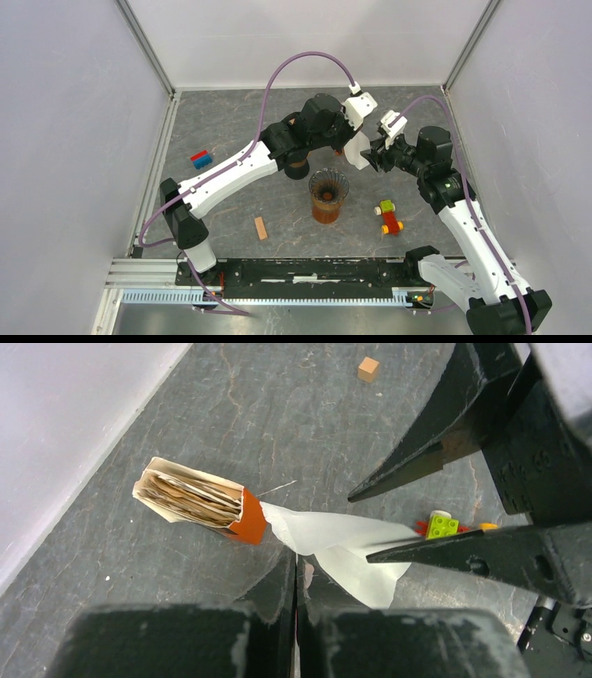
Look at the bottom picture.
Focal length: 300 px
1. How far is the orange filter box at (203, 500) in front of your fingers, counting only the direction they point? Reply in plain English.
The along-axis distance from the fingertips to the orange filter box at (203, 500) works out to 163 millimetres.
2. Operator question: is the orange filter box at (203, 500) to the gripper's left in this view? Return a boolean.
true
